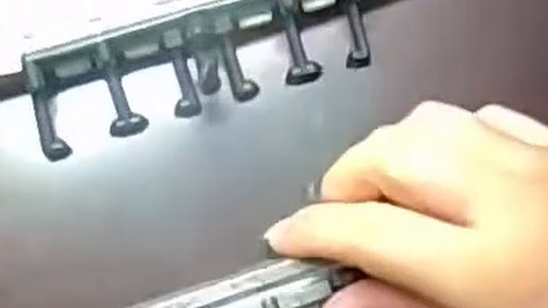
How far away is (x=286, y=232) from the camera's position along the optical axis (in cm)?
27.0

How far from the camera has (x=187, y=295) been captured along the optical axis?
0.27m

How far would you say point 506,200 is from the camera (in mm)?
236

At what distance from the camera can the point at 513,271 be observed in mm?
230

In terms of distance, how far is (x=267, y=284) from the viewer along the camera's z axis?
26.6 cm

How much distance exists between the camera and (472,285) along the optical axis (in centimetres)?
23.3

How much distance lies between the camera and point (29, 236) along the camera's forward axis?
0.28 m

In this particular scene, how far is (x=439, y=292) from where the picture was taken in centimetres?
23.7

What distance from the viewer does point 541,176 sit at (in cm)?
23.9
